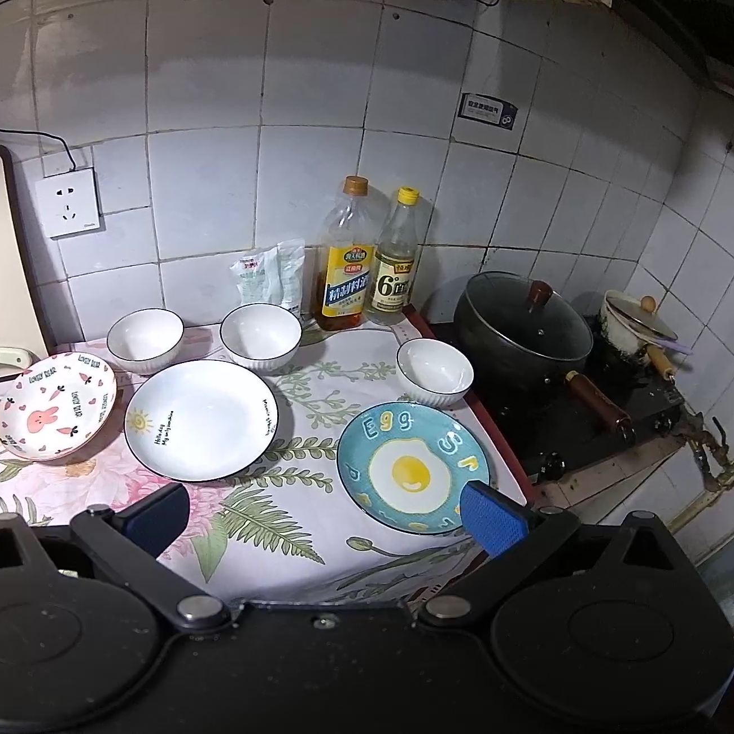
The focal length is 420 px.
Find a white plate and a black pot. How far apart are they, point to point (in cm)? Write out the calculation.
White plate: at (201, 419), depth: about 55.4 cm
Black pot: at (527, 333), depth: about 60.7 cm
Gap in the image plane: about 50.6 cm
Depth gap = 60.7 - 55.4 = 5.3 cm
Distance = sqrt(gap in the image plane^2 + depth gap^2) = sqrt(50.6^2 + 5.3^2) = 50.9 cm
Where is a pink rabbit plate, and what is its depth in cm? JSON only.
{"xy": [57, 411], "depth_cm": 52.8}
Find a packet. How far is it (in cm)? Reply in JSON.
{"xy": [267, 277], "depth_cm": 63.7}
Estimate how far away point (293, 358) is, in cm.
66.2
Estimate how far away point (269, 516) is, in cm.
47.6
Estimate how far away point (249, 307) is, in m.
0.635
